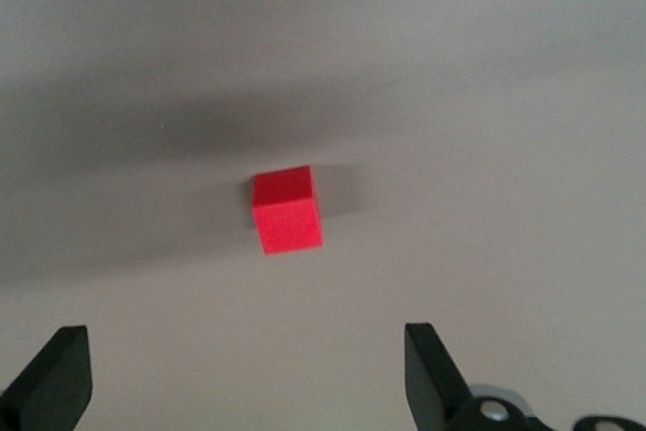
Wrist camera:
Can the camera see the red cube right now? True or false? True
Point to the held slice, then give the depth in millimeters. Not in the image
